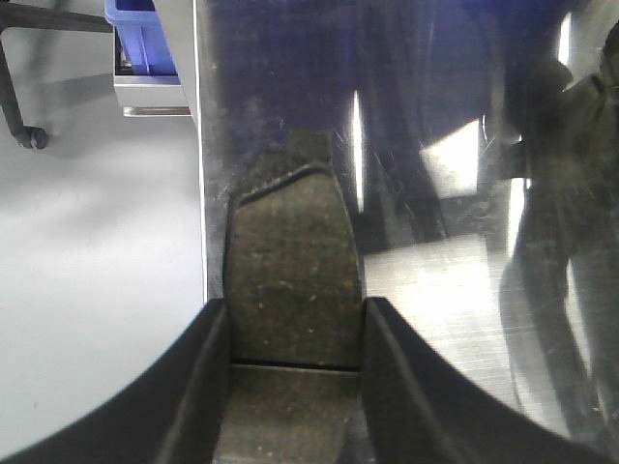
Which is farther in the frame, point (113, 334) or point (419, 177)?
point (113, 334)

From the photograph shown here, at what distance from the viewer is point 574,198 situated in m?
0.347

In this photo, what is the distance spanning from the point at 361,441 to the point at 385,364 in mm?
197

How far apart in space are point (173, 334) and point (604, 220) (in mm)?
936

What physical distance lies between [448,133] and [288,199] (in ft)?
0.918

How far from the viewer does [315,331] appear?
0.115 metres

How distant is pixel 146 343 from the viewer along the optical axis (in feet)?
3.519

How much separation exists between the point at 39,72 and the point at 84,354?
757 mm

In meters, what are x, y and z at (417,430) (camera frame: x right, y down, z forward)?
(0.019, 0.035, 0.075)

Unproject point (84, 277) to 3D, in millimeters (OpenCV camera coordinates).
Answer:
(-490, 157, 1115)

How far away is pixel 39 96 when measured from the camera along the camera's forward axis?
126.7 cm

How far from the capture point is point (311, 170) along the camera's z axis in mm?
113

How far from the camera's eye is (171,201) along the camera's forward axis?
3.899 feet

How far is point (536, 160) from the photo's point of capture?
0.357 metres

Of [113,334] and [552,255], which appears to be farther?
[113,334]

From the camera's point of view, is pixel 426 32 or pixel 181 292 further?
pixel 181 292

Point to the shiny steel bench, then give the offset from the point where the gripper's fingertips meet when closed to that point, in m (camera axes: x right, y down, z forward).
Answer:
(435,320), offset (0.089, 0.041, 0.187)

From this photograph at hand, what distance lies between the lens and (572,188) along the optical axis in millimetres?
350
